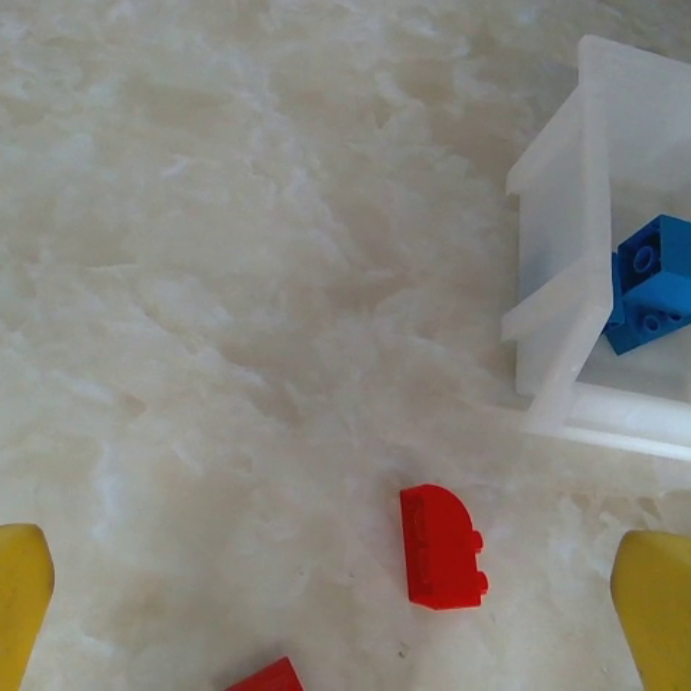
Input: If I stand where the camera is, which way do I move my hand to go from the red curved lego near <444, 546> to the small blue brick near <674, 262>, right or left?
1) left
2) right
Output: 2
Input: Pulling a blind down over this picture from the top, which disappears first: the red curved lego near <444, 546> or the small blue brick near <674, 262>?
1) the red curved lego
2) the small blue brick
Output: 2
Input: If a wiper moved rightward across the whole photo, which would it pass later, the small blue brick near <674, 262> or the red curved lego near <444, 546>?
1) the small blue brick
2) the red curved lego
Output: 1
